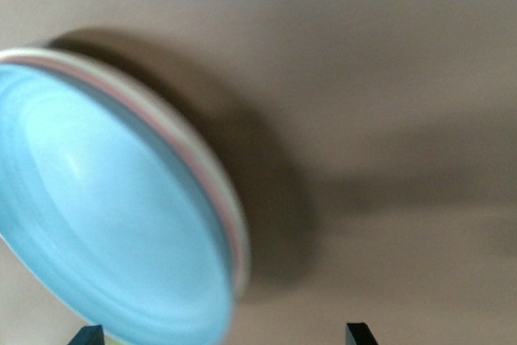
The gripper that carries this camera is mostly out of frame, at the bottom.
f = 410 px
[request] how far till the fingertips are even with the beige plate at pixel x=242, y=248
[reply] 5.8 cm
